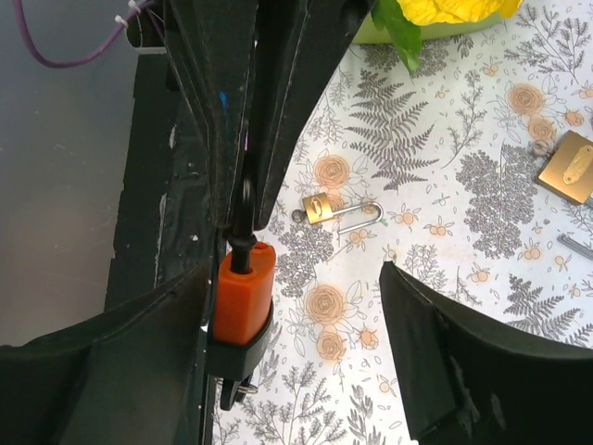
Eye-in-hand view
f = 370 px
would 45 cm of forward travel leave the gripper short of the small brass padlock located at (318, 210)

No

Is the orange padlock located at (244, 296) less than 1.3 cm from the gripper's fingertips?

No

Which way must you shift to be aligned with the small brass padlock located at (318, 210): left or right? Reply in plain English.

To grasp the small brass padlock located at (318, 210), the jaws have to slide right.

